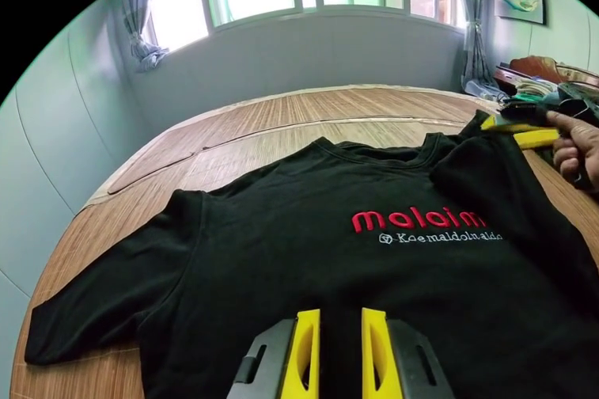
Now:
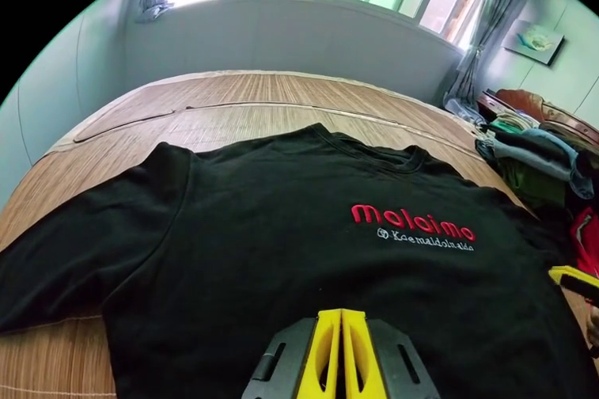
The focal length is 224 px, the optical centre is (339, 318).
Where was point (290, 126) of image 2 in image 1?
[297, 146]
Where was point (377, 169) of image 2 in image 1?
[384, 170]
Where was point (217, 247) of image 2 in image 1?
[225, 277]
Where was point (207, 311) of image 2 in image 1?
[215, 336]
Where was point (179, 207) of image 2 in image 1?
[194, 245]
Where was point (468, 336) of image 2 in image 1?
[491, 342]
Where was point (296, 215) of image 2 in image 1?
[296, 235]
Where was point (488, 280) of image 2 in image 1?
[519, 271]
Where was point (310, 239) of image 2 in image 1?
[309, 257]
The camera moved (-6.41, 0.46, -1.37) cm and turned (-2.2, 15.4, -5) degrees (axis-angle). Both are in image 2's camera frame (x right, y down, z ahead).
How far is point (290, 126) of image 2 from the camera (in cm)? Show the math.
In image 1: (297, 146)
Lens distortion: too large to triangulate
Depth by eye ≈ 41.7 cm
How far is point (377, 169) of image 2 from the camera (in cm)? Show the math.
In image 1: (384, 170)
Lens distortion: too large to triangulate
Depth by eye ≈ 38.4 cm
